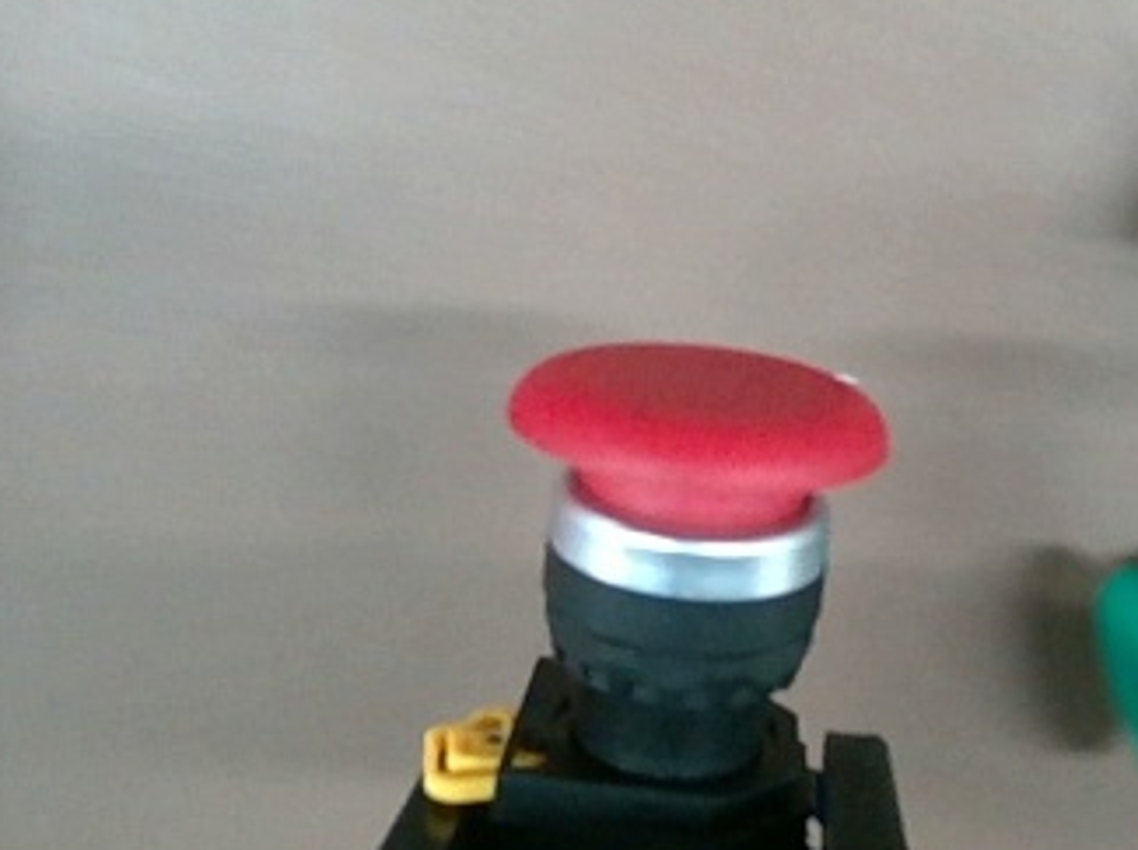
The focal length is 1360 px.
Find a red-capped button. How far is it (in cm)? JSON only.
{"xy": [688, 442], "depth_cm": 12.7}
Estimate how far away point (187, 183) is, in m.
0.223
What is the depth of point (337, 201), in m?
0.222
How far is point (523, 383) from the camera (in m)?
0.138
